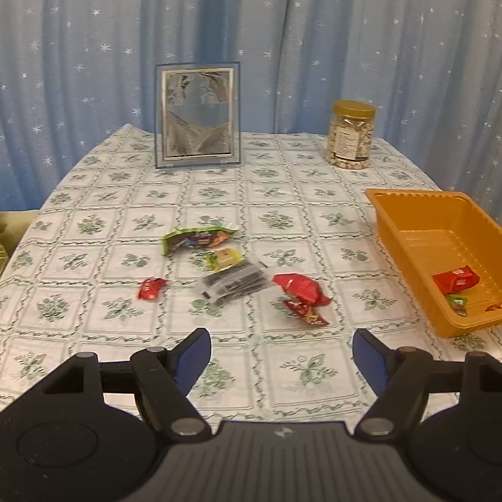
If this photo were mirrored horizontally, which would appear on the left, the red candy near column 299, row 287 or the red packet near column 453, row 281? Answer: the red packet
Would a gripper entering from the left border of the photo reach the red packet near column 453, row 281 sooner than one entering from the right border? Answer: no
